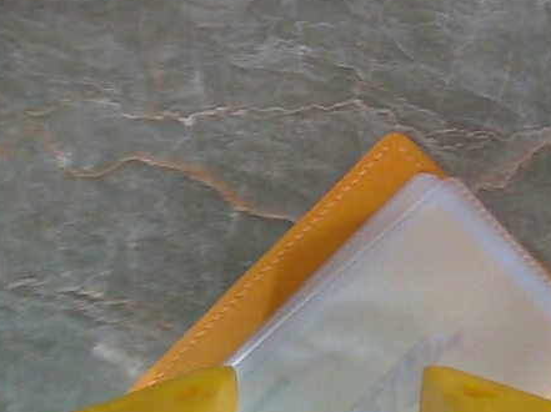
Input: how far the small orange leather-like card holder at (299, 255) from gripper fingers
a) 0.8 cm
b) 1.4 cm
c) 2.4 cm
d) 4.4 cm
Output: d)
